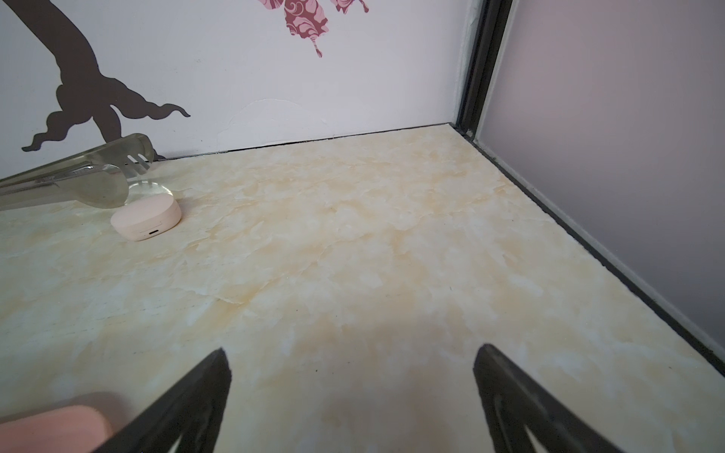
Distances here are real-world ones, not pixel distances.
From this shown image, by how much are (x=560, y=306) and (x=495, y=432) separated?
6.41 inches

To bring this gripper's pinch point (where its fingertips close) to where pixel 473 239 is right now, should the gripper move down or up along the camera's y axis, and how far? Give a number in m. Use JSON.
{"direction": "up", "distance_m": 0.028}

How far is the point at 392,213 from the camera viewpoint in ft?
0.94

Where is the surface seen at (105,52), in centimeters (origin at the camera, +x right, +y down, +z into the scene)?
(-34.9, -21.5, 35.8)

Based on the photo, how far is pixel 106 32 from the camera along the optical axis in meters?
0.35

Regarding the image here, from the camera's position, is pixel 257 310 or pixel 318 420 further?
pixel 257 310

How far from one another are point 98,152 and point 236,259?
0.27 m

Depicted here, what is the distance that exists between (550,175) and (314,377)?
37.6 cm

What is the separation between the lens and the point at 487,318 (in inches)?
7.66

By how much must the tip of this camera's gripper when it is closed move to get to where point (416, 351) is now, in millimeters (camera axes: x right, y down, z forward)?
(46, 40, 86)

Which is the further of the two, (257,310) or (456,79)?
(456,79)

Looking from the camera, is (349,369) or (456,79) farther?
(456,79)

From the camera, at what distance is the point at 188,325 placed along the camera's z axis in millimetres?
202

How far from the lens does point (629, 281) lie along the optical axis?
0.854 feet

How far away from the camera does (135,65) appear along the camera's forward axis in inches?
14.66

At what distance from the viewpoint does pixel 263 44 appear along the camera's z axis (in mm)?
386

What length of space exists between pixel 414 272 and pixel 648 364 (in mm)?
158

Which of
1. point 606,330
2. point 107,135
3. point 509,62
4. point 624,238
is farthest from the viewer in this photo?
point 107,135

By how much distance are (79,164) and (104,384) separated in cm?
30.7

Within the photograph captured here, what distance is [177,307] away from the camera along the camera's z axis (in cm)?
21.4

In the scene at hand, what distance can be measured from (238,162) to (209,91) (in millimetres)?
125

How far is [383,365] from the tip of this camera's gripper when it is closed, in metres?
0.10

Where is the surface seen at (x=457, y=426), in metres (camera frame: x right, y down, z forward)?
(0.062, 0.117, 0.149)

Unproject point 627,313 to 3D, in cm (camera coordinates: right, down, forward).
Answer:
(20.8, 7.0, 19.2)

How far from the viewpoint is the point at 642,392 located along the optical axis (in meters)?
0.16

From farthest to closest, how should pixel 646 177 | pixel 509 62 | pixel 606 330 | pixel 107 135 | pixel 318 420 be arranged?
pixel 107 135, pixel 509 62, pixel 646 177, pixel 606 330, pixel 318 420

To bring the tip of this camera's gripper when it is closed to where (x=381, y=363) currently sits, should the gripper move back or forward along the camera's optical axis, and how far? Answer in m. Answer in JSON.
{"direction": "forward", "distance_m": 0.081}
